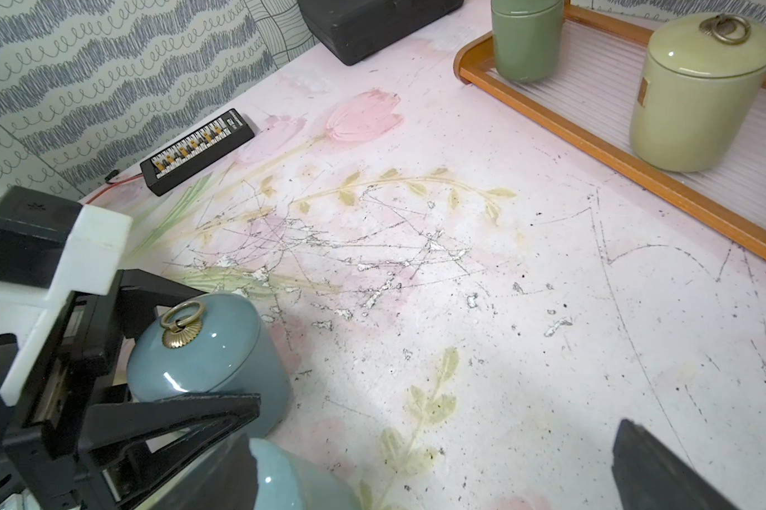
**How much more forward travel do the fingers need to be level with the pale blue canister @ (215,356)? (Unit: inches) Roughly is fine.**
4

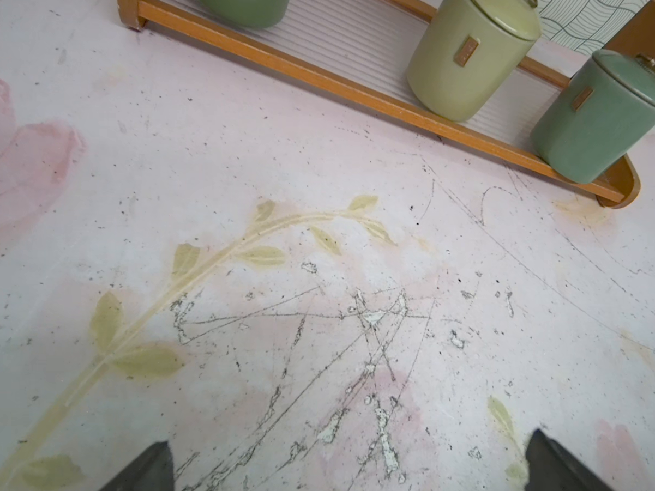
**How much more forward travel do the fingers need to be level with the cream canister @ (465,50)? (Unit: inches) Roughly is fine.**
10

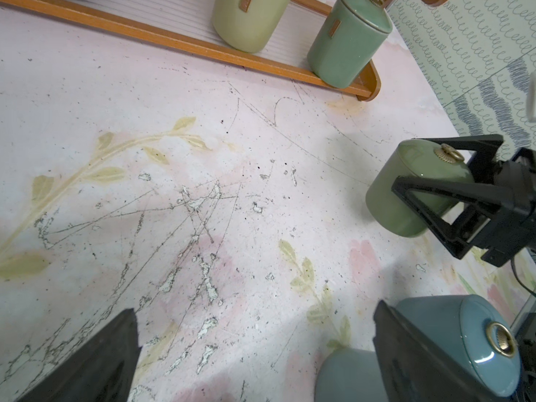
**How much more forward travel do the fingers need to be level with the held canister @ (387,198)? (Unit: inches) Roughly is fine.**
6

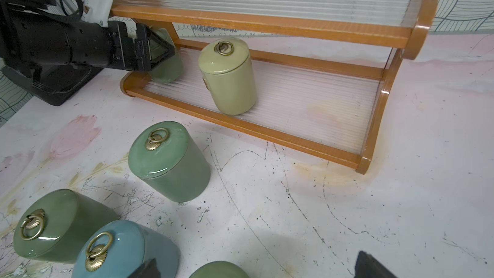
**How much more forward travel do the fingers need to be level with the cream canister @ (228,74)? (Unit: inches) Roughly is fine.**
10

